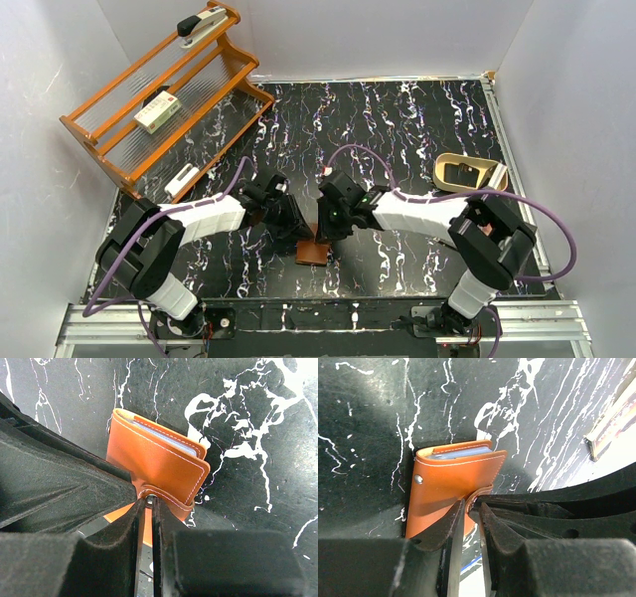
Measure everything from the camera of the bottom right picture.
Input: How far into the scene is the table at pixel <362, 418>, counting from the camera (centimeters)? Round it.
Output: 9
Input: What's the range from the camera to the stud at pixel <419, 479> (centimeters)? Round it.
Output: 12
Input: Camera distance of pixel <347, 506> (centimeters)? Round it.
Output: 11
